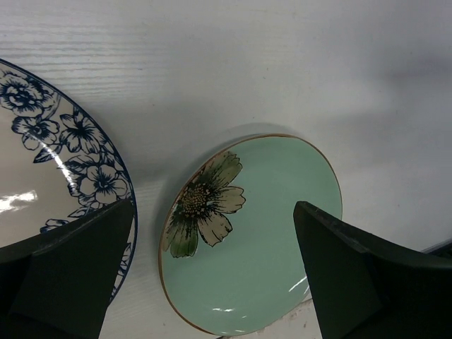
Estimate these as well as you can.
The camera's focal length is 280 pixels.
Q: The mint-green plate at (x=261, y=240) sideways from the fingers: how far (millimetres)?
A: It comes to 44 mm right.
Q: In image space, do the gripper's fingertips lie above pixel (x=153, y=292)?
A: Yes.
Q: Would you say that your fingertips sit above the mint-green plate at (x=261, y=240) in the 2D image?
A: Yes.
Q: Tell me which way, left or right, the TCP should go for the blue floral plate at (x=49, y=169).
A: Should be left.
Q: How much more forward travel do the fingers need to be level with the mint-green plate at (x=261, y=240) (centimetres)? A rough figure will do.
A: About 4 cm, forward only.
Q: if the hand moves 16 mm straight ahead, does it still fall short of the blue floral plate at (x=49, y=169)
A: yes
